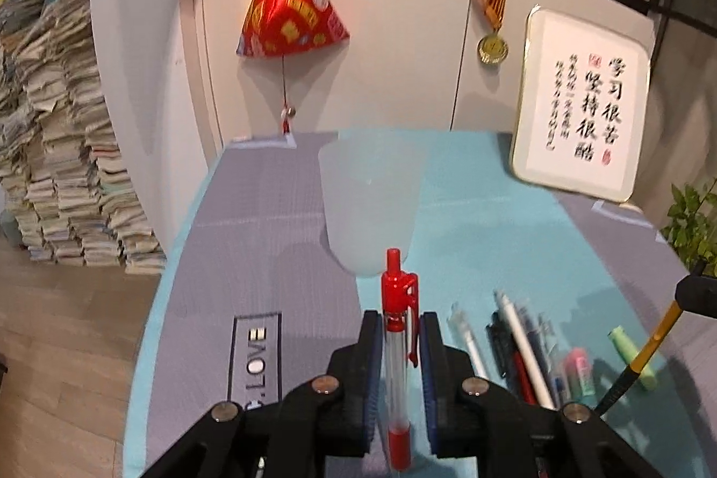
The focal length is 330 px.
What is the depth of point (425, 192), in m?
0.367
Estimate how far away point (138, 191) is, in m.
0.600
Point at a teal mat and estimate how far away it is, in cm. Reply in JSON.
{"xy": [510, 237], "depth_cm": 32.3}
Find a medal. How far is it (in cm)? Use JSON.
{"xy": [493, 47], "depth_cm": 57.3}
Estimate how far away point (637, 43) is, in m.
0.318
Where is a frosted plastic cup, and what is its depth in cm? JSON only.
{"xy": [368, 205], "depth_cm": 22.3}
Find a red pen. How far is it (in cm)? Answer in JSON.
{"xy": [398, 361], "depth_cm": 12.2}
